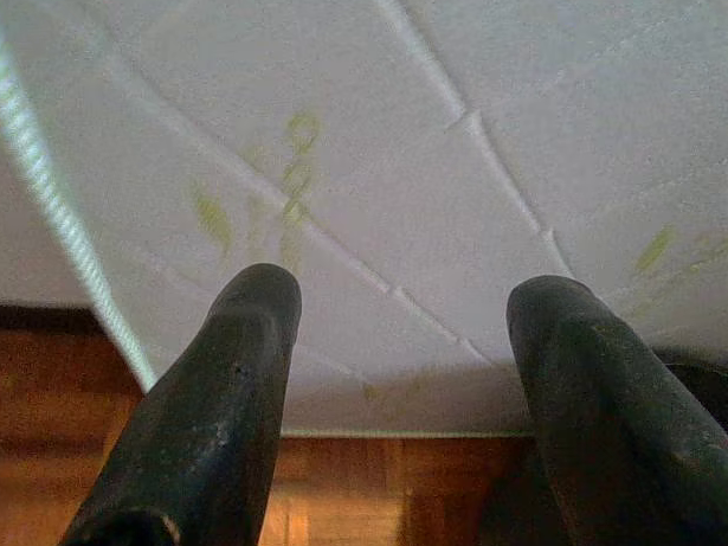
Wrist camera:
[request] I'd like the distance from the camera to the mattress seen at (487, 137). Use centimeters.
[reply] 21
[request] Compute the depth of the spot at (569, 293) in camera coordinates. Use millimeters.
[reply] 88
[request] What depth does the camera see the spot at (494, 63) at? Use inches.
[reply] 7
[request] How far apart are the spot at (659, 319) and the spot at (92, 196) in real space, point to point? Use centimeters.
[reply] 40
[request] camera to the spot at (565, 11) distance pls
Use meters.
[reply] 0.16
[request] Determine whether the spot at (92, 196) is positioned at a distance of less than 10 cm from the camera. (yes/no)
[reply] no
